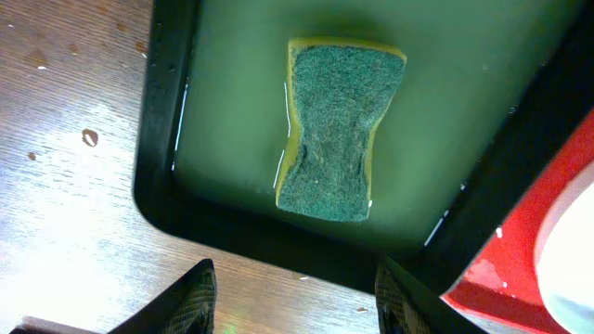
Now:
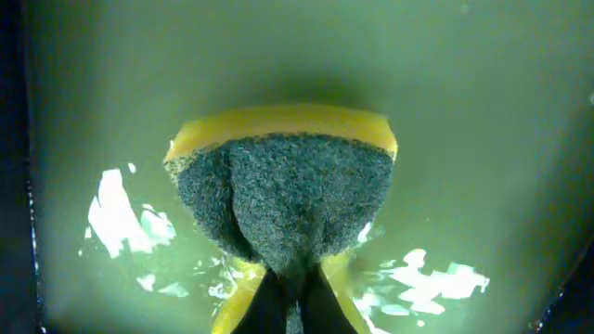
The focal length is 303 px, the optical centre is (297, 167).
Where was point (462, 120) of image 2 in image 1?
[435, 58]
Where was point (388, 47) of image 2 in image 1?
[401, 12]
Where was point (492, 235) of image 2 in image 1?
[445, 128]
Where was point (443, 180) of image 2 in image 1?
[421, 92]
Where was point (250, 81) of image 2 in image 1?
[323, 23]
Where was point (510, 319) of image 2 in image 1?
[450, 183]
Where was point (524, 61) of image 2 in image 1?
[471, 28]
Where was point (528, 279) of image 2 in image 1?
[462, 158]
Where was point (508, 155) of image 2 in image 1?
[458, 81]
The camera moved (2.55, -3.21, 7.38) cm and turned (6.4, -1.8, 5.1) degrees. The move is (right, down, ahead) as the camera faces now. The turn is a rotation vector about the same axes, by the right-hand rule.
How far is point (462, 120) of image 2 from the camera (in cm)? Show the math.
In image 1: (435, 58)
Lens distortion: small
With the camera's turn undone = (435, 58) rotated by (-6.4, 1.8, -5.1) degrees = (433, 82)
Shift in y = 82 − 120 = -38 px
Pixels from centre = 82 − 167 = -85 px
Depth = (focal length × move down − pixels from centre × move ahead) / shift = (303 × (-3.21) − (-85) × 7.38) / (-38) = (-972.63 − (-627.3)) / (-38) = -345.33 / (-38) = 9.1 cm
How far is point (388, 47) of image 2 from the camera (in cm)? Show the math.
In image 1: (401, 12)
Lens distortion: small
With the camera's turn undone = (401, 12) rotated by (-6.4, 1.8, -5.1) degrees = (394, 43)
Shift in x = 394 − 388 = 6 px, too small to triangulate
Estimated depth ≈ 8.0 cm
